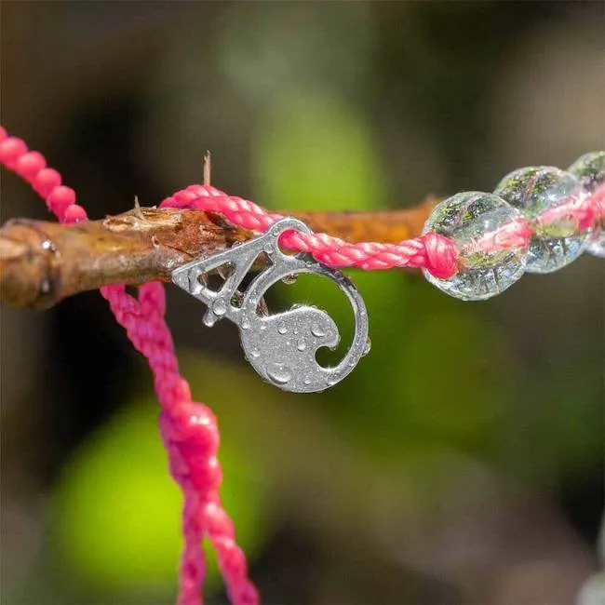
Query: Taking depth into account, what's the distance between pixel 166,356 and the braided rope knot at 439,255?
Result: Best guess: 1.9 centimetres.
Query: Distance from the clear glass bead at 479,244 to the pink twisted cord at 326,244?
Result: Somewhere around 1.2 centimetres.
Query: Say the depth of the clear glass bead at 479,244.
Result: About 7.1 centimetres from the camera.
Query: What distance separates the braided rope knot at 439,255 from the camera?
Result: 6.9 centimetres, roughly.
